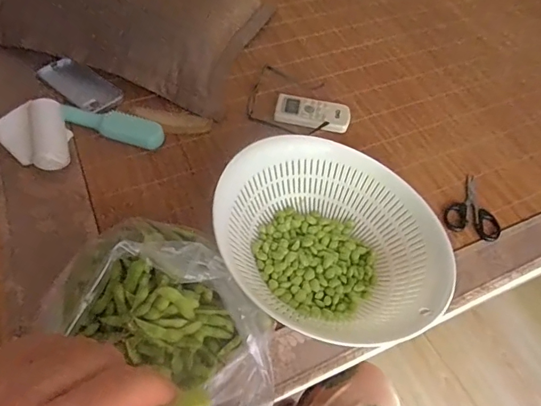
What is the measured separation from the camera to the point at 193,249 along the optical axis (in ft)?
1.561

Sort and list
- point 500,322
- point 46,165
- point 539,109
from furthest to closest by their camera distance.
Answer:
point 500,322, point 539,109, point 46,165

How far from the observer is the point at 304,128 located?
684 millimetres

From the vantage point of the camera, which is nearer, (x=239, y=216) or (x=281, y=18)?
(x=239, y=216)

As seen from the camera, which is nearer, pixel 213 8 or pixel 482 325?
pixel 213 8

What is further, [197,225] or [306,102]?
[306,102]

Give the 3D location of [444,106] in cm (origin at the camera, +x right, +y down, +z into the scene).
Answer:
(31.4, -17.3, 77.4)

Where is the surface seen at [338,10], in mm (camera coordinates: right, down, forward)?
(153, -434, 964)

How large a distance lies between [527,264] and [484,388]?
20.99 inches

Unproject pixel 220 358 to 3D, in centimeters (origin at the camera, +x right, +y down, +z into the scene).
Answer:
(-5.7, 17.4, 47.4)

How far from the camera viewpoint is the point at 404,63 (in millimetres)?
846

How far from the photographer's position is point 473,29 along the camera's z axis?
3.083 ft

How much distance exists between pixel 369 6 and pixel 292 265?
73.5 centimetres

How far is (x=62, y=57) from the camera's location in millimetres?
755

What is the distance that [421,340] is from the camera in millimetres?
986

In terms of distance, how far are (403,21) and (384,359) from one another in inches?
29.85

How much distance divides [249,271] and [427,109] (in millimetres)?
479

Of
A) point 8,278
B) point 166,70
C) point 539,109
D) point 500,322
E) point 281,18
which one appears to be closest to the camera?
point 8,278

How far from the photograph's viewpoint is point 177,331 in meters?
0.456

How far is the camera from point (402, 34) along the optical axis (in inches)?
36.09

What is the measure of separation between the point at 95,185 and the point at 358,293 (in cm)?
39.7

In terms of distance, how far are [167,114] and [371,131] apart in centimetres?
34.0

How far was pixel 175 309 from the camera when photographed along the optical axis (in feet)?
1.510
